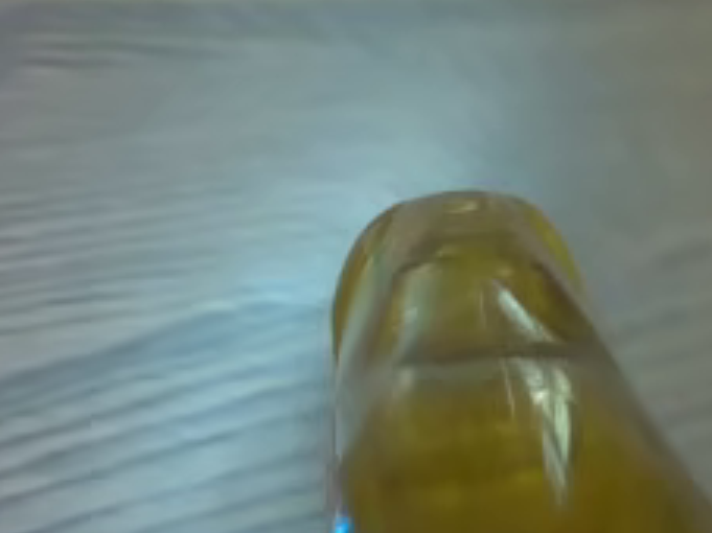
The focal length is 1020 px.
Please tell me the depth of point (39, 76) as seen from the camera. 0.33 m.
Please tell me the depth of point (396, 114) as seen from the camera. 0.33 m.
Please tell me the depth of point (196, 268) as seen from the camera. 0.33 m.
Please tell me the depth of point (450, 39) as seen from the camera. 0.33 m.
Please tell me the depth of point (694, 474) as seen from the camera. 0.31 m.
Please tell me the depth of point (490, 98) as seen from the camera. 0.33 m.
